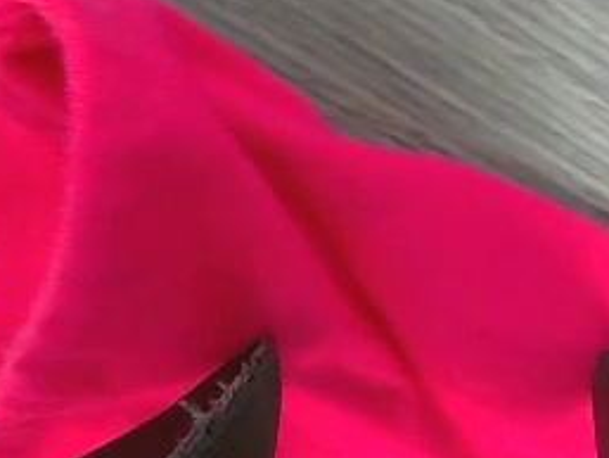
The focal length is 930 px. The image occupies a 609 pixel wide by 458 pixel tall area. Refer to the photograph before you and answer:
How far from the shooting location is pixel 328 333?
5.91 inches

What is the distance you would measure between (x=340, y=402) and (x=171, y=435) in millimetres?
53

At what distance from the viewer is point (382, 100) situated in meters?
0.148

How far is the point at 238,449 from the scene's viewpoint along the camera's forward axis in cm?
12.0

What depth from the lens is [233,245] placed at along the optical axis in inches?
5.55

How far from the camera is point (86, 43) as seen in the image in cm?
12.6

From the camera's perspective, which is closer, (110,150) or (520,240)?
(110,150)

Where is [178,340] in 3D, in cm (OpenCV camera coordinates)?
(-1.8, 1.7, 14.5)

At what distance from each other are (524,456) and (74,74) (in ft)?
0.315

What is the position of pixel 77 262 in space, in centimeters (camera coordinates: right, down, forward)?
(-3.1, 0.5, 13.6)

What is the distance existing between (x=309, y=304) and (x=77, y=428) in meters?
0.040

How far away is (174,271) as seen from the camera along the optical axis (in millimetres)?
140

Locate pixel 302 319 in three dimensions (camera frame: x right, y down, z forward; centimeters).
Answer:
(0.0, 1.4, 14.9)

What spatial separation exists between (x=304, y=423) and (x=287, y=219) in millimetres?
36

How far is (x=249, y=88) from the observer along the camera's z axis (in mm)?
139

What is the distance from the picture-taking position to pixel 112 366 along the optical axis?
0.472ft

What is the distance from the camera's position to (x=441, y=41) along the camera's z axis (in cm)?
14.5

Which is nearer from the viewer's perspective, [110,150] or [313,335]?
[110,150]

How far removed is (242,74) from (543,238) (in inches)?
2.17

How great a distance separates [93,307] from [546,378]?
74mm
